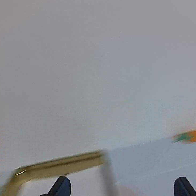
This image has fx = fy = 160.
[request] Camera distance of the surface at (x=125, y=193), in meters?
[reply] 0.224
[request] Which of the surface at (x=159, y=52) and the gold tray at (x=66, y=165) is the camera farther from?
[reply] surface at (x=159, y=52)
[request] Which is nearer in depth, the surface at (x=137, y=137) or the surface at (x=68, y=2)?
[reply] surface at (x=68, y=2)
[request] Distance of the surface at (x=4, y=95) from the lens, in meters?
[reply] 0.325
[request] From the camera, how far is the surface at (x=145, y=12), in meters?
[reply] 0.308
